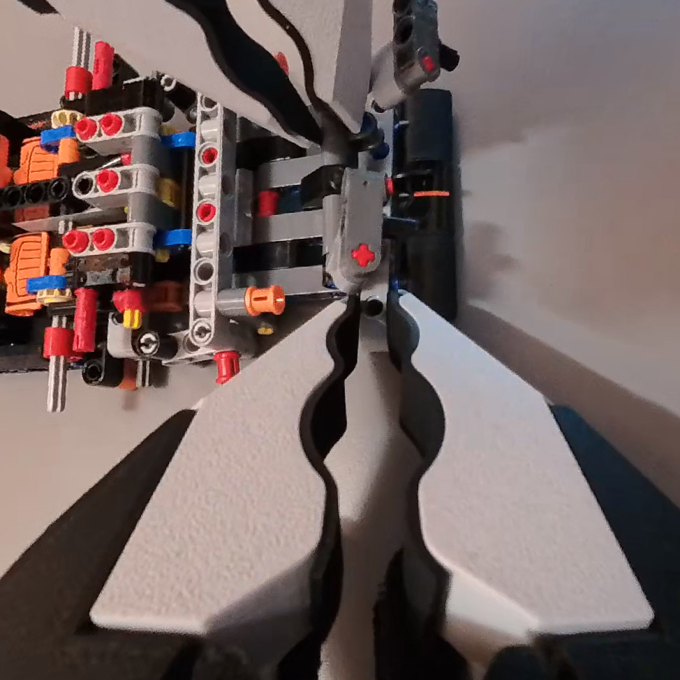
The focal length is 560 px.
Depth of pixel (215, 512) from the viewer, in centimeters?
7.7 centimeters
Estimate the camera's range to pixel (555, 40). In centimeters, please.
16.8 centimeters
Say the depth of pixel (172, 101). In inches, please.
6.5 inches
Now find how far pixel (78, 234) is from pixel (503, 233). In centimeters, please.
11.4 centimeters
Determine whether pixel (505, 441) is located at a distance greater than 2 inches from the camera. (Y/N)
Y
